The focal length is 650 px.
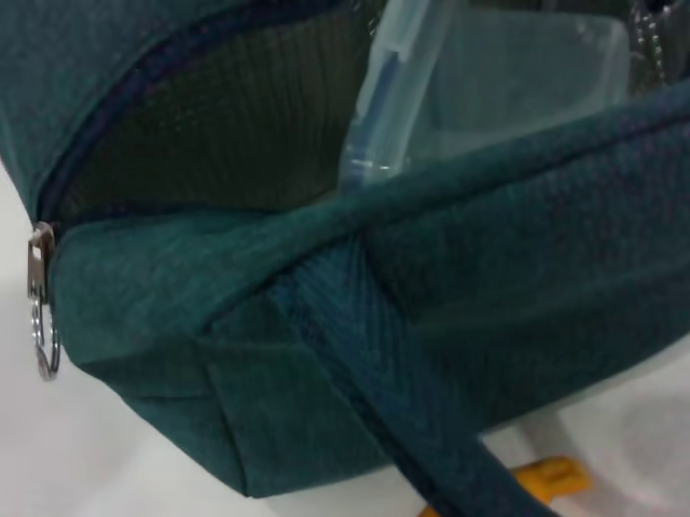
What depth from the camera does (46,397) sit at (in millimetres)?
328

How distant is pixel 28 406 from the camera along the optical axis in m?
0.327

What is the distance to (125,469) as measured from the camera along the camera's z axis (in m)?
0.303

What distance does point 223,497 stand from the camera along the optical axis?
0.951 feet

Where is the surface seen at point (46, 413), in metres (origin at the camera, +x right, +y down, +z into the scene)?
(-0.150, 0.075, 0.324)

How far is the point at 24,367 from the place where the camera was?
1.110ft

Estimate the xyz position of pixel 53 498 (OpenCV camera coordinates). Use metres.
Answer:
(-0.137, 0.109, 0.302)

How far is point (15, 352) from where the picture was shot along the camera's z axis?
1.129ft

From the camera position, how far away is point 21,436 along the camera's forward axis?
320mm

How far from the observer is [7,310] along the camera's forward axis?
35.7cm

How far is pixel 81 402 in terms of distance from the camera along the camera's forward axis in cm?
32.3

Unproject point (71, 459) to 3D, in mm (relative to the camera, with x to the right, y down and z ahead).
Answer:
(-132, 94, 310)
